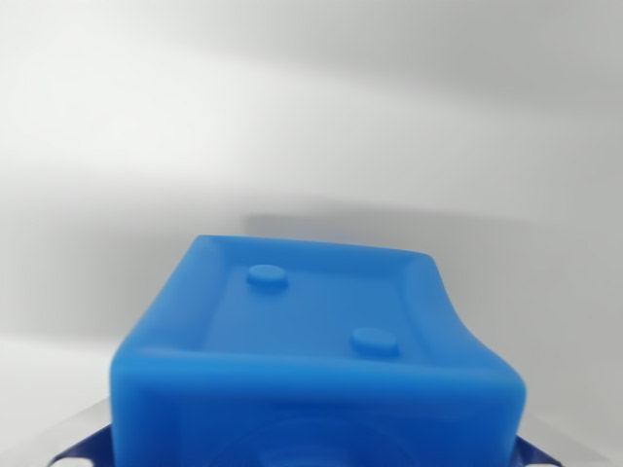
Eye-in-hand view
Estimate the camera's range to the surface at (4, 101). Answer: Its depth is about 5 in.
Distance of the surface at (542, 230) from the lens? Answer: The camera is 5 in from the surface at (542, 230).
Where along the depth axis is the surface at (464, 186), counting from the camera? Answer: It's about 5 in away.
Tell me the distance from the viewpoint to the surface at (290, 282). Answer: The surface at (290, 282) sits about 4 in away.
